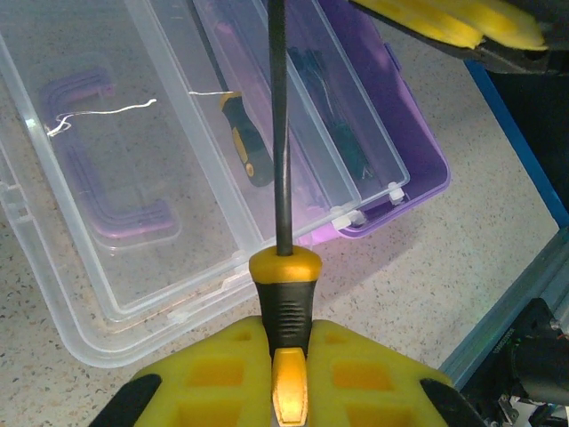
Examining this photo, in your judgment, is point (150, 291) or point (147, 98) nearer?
point (150, 291)

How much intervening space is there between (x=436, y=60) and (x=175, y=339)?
1.649 feet

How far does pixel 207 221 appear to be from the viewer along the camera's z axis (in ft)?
0.895

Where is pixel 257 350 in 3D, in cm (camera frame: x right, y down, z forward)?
(-0.6, 2.9, 7.2)

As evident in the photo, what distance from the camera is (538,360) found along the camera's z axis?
337 mm

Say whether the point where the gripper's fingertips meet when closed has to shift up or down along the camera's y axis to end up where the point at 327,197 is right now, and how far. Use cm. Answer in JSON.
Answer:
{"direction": "up", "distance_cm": 4.3}

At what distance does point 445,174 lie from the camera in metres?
0.311

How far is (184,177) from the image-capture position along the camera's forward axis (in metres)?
0.275

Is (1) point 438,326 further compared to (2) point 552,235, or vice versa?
(2) point 552,235

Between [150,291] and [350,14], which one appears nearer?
[150,291]

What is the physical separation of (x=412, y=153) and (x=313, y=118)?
0.194 meters

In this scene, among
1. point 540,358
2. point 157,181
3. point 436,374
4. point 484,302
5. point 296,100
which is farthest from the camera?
point 484,302

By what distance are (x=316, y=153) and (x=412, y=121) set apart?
7.30 inches

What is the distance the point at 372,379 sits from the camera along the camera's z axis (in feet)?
0.223

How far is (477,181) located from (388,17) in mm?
428

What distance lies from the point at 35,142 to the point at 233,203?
0.548 feet

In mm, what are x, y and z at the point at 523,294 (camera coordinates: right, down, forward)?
(299, 101, 428)

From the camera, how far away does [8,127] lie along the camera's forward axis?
0.229 metres

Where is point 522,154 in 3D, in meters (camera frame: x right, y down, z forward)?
(0.373, -0.092, 0.538)

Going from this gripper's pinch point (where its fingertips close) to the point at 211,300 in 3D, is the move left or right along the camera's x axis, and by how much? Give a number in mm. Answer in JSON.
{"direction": "left", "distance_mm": 55}

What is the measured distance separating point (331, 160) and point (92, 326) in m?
0.181

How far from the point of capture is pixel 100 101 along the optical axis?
0.859 feet

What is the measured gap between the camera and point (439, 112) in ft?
1.526

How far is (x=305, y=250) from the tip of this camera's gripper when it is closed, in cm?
2.8

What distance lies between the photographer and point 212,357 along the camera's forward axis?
0.071 meters

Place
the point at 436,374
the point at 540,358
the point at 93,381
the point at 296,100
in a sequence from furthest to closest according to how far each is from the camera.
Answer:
1. the point at 540,358
2. the point at 93,381
3. the point at 296,100
4. the point at 436,374

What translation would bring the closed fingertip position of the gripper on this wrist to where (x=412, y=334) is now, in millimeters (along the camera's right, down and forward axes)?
(121, 82, 237)
